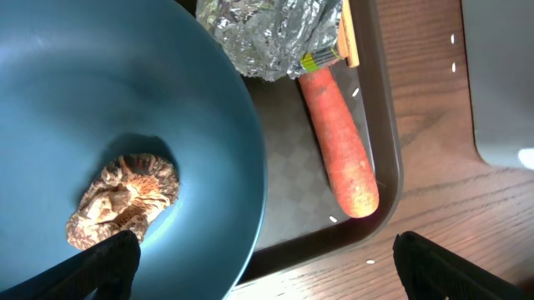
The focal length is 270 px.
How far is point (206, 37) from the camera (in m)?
0.124
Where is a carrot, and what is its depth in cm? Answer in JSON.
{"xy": [351, 176], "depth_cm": 17.2}
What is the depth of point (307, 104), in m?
0.179
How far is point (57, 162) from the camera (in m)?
0.156
